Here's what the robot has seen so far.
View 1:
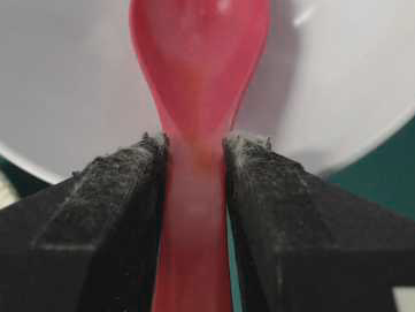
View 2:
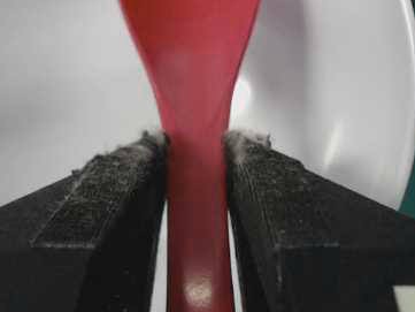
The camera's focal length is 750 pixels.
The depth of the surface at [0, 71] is 0.220 m.
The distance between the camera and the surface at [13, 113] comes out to 0.222 m.
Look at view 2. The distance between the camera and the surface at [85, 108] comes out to 0.225 m.
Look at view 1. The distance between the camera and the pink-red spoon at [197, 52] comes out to 0.188 m.
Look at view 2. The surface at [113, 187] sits 0.112 m from the camera.
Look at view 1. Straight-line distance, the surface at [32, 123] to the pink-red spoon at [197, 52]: 0.045 m.
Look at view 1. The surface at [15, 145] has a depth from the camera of 0.176 m.
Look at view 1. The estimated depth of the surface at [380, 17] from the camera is 0.188 m.
